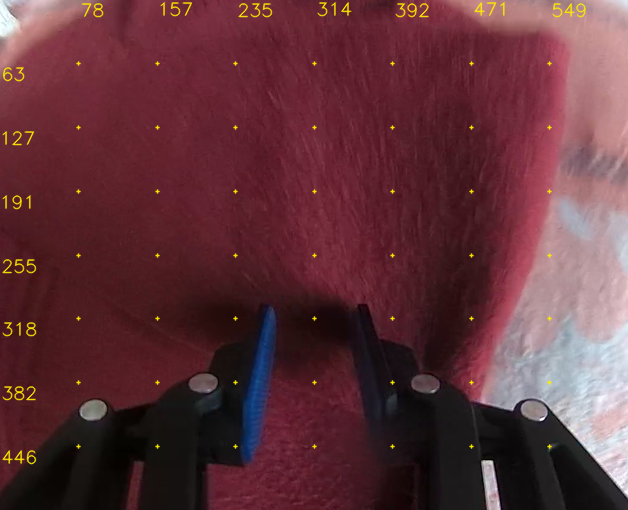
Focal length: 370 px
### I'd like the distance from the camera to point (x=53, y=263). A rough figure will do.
Close to 7 in.

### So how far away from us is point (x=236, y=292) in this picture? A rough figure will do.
About 6 in from the camera.

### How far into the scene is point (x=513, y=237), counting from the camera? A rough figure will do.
About 5 in from the camera.

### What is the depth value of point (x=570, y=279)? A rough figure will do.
About 5 in.

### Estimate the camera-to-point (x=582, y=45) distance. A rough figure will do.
5 in from the camera.

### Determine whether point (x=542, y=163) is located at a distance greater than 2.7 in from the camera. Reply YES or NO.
YES

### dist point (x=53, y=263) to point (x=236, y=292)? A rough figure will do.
Around 5 in.

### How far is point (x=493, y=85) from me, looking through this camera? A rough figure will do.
I'd say 5 in.

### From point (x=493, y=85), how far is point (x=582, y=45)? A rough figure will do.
~3 in

